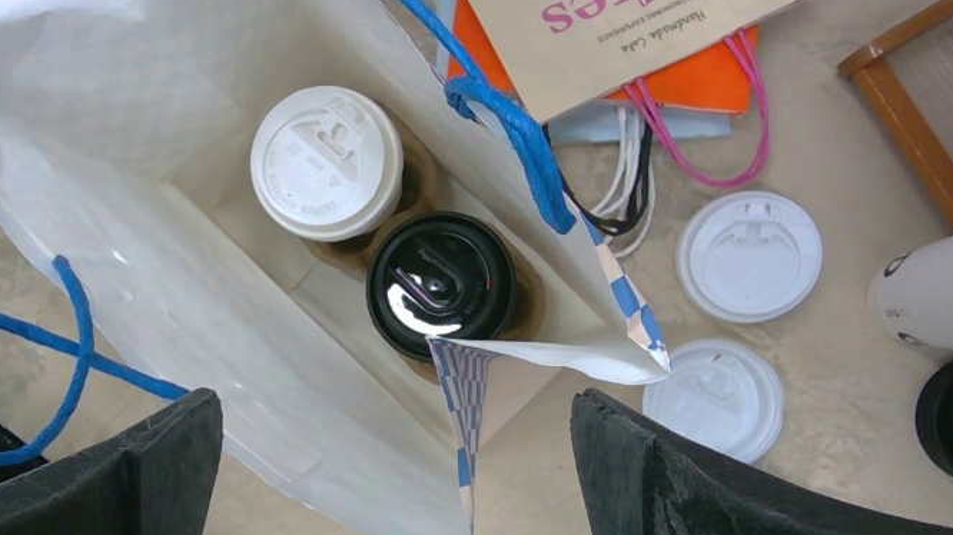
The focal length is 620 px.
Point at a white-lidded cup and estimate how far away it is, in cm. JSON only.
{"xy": [325, 146], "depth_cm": 35.3}
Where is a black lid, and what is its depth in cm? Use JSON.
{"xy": [442, 276], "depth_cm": 35.1}
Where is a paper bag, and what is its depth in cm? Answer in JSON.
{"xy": [585, 36], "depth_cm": 42.8}
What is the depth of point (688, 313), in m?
0.446
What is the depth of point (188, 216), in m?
0.385
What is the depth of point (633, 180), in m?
0.440
